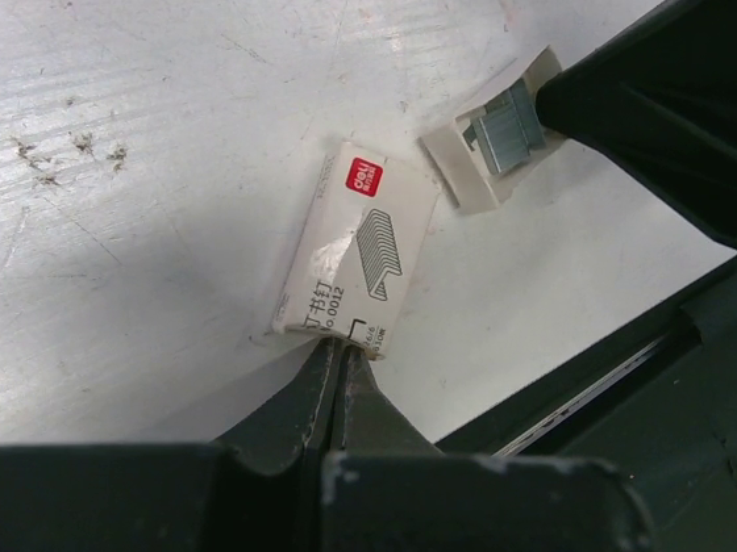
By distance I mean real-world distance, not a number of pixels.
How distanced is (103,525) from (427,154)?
0.15 m

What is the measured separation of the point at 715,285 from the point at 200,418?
0.24 meters

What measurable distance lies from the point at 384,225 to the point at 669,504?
20.4cm

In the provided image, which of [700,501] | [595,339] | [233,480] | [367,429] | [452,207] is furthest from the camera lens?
[700,501]

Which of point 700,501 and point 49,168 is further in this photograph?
point 700,501

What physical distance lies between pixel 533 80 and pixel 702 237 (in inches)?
4.97

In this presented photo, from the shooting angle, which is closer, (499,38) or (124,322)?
(124,322)

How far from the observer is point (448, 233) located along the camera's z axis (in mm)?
168

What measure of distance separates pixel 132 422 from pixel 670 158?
0.16 m

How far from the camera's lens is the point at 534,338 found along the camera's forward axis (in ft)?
0.62

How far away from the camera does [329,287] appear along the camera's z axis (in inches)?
5.24

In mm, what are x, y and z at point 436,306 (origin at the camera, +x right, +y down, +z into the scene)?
(22, 10, 168)

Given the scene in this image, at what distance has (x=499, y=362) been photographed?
183 millimetres

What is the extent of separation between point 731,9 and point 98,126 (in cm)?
14.0

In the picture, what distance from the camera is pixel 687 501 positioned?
0.793ft

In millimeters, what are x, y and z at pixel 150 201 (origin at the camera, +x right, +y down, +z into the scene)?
(-53, -18, 126)

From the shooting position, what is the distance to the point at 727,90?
12.1 centimetres

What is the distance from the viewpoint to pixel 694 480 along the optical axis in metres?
0.24

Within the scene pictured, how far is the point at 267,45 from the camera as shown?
13.7cm

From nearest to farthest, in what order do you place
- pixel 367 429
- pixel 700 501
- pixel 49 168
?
pixel 367 429
pixel 49 168
pixel 700 501

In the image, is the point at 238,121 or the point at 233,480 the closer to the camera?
the point at 233,480

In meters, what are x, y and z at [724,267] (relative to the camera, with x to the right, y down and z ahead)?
(0.170, -0.004, 0.247)

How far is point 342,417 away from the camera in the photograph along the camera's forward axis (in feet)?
0.29
